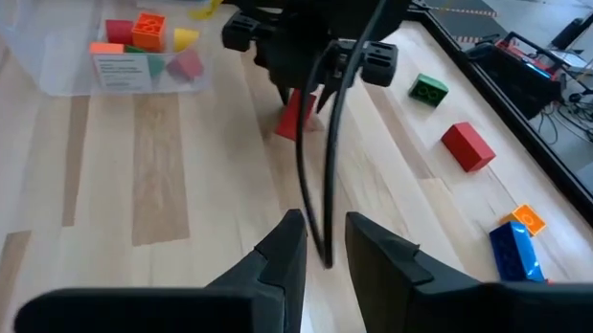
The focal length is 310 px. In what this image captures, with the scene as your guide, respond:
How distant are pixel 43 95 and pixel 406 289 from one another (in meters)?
0.405

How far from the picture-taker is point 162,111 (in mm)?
351

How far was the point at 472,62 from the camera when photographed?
21.96 inches

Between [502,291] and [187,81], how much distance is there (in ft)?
1.278

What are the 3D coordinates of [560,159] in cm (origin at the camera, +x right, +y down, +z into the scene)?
(38.4, -1.0, 44.4)

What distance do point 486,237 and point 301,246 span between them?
34.2cm

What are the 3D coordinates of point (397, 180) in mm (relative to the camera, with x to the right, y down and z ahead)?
(120, 17, 370)

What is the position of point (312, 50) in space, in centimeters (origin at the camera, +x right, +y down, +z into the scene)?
(1.4, -9.6, 25.8)

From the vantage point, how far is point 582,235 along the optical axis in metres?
0.384

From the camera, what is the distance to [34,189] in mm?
266

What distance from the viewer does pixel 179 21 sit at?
1.519 feet

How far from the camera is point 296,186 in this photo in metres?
0.332

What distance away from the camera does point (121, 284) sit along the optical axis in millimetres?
238

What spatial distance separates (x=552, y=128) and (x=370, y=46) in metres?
2.668

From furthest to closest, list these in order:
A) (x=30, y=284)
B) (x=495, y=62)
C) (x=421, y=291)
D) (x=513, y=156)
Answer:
(x=495, y=62)
(x=513, y=156)
(x=30, y=284)
(x=421, y=291)

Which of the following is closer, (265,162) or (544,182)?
(265,162)

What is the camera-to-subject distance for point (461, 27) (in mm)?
2806

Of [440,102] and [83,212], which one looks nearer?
[83,212]

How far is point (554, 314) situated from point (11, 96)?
436mm

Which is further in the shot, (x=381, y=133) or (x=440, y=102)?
(x=440, y=102)

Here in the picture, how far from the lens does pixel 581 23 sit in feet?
9.258

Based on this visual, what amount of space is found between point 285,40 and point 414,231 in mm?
232

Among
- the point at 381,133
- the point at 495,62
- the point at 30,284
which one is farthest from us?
the point at 495,62
